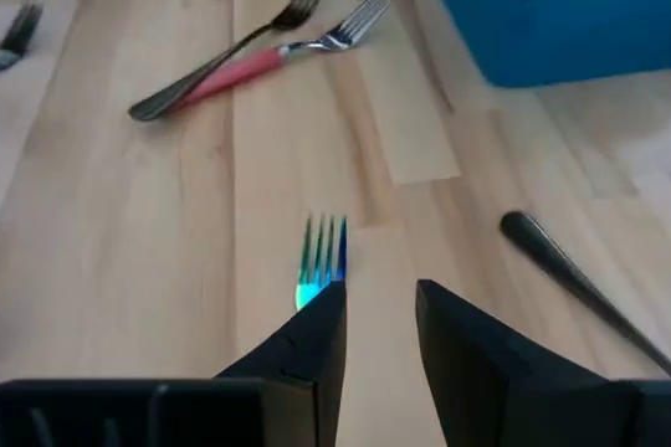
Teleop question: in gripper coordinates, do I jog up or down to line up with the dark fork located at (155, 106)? To aim directly at the dark fork located at (155, 106), the end effector must shift, in its own frame, up.
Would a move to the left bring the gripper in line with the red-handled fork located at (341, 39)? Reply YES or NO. YES
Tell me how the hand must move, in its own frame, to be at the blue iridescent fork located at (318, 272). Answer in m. In the end effector's own frame, reaching the blue iridescent fork located at (318, 272) takes a move of 0.025 m left, 0.039 m down and 0.089 m forward.
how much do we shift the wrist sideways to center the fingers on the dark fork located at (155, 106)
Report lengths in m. Approximately 0.137 m left.
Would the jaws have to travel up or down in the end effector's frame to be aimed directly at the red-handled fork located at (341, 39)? In the gripper's frame, pointing straight at the red-handled fork located at (341, 39) requires the gripper to move up.
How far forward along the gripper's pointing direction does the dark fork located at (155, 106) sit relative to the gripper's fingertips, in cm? About 17.8 cm along the axis.
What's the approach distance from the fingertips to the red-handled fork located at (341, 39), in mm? The red-handled fork located at (341, 39) is 243 mm ahead.
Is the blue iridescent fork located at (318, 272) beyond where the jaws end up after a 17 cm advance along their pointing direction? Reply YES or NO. NO
